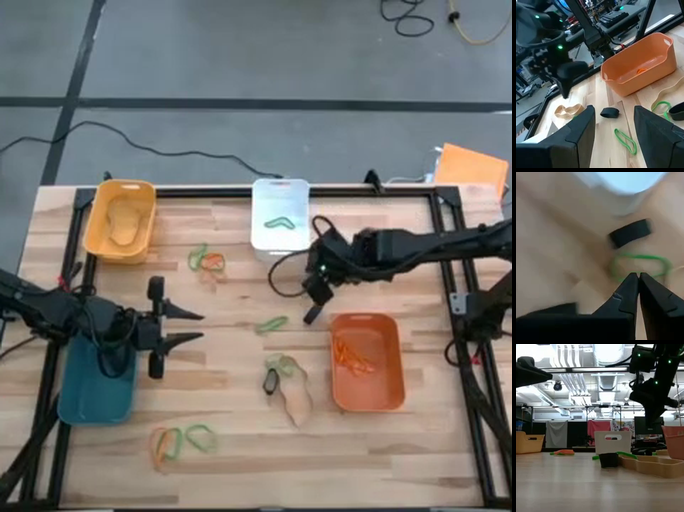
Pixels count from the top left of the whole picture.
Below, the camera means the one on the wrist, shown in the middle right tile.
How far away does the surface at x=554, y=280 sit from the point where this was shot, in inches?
~8.1 inches.
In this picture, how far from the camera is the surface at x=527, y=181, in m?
~0.221 metres.
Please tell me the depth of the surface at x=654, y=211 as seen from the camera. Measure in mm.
~208 millimetres.
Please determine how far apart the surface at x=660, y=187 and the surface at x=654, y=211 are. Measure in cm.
~3.7 centimetres.
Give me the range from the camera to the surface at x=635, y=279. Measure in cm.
~9.1 centimetres.
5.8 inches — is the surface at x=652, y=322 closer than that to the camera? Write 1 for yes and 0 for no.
1
